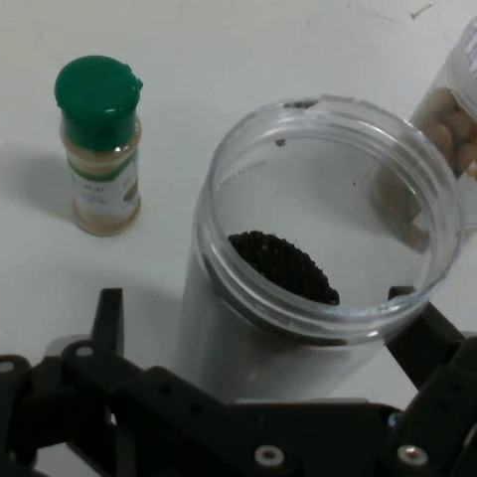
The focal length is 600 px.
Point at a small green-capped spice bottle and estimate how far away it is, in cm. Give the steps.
Position in the image: (97, 88)
Endpoints: (65, 146), (137, 146)
Size in the image = 137 - 65 = 72 px
Physical size: about 3.3 cm
Distance = focal length * physical size / size in the image = 600 * 3.3 / 72 = 27.5 cm
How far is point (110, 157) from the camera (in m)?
0.276
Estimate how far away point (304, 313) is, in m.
0.143
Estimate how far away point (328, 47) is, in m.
0.406
